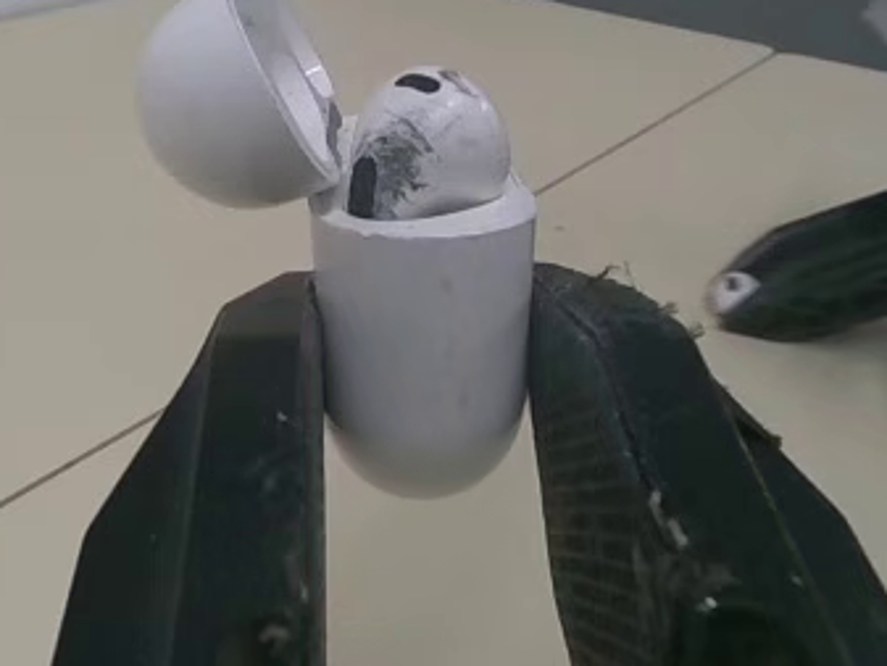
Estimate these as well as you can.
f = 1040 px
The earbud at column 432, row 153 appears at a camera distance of eight centimetres.
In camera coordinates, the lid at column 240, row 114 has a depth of eight centimetres.
